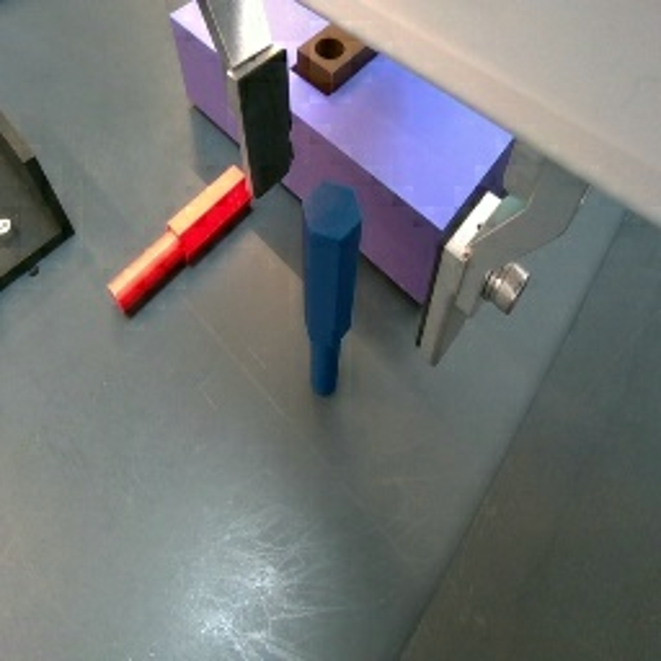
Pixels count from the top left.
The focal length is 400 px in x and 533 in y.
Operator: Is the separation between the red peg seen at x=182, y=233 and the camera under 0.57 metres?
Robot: Yes
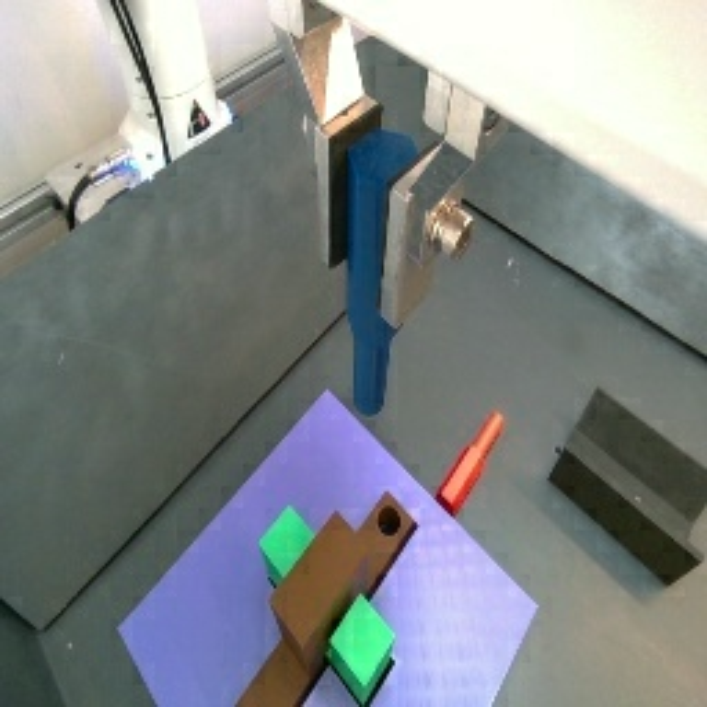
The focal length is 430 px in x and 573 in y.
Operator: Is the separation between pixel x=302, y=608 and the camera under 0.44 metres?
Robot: Yes
